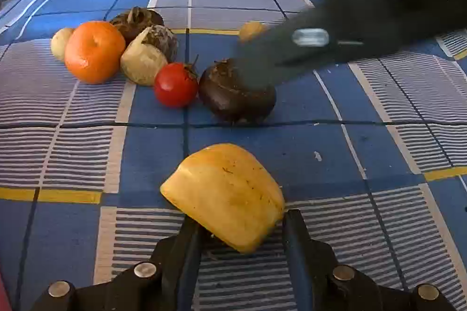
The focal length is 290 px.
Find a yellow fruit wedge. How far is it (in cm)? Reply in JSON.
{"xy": [225, 194], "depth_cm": 10.1}
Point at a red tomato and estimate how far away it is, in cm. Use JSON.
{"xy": [175, 85], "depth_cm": 15.4}
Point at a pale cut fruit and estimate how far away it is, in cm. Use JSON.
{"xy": [146, 58], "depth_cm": 16.1}
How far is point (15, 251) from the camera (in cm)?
9.4
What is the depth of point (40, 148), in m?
0.13
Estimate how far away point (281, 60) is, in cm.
8.4
